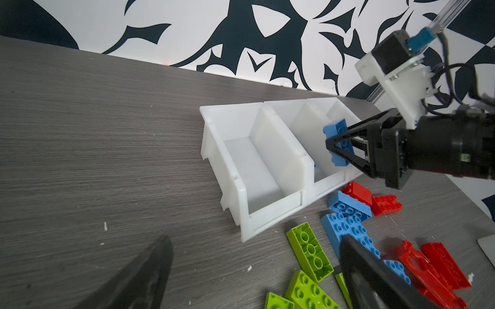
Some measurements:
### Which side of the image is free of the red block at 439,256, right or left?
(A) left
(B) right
(A) left

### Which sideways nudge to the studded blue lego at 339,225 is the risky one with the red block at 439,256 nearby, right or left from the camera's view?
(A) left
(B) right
(B) right

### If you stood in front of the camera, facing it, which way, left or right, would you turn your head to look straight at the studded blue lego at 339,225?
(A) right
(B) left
(B) left

